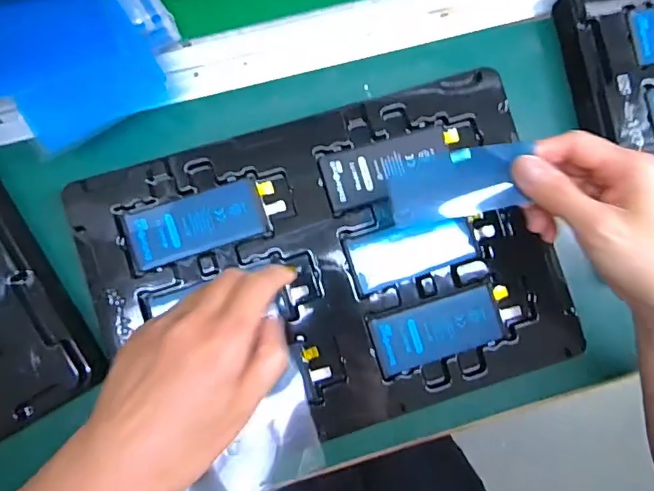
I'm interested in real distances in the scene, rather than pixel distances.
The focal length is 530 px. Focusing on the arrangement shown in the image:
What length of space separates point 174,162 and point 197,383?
0.190 m

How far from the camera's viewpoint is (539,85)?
0.418 meters

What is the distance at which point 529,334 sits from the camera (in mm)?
388

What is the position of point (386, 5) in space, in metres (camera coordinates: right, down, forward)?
(0.048, -0.192, 0.421)

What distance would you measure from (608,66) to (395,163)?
17.5cm

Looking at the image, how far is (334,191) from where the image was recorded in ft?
1.288

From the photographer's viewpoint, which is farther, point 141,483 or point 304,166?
point 304,166

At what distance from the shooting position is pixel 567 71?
0.416 meters

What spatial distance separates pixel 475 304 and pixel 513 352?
0.147 ft

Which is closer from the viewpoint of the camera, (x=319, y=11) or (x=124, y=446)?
(x=124, y=446)

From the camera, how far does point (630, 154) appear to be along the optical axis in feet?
0.940

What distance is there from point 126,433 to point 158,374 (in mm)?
29

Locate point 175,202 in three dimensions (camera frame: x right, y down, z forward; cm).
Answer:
(-11.0, -3.1, 38.9)

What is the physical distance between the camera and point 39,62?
371 mm

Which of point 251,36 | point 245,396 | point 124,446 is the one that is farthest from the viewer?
point 251,36

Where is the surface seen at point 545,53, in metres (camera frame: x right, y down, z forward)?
(0.179, -0.157, 0.423)

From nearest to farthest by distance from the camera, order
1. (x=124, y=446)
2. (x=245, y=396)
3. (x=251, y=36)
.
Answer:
(x=124, y=446) < (x=245, y=396) < (x=251, y=36)

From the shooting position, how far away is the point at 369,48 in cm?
41.6

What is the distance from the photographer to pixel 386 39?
1.367ft

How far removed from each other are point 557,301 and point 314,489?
0.301 m

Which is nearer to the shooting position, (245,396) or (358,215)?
(245,396)

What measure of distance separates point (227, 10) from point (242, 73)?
0.175 feet

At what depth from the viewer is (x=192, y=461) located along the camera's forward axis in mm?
256
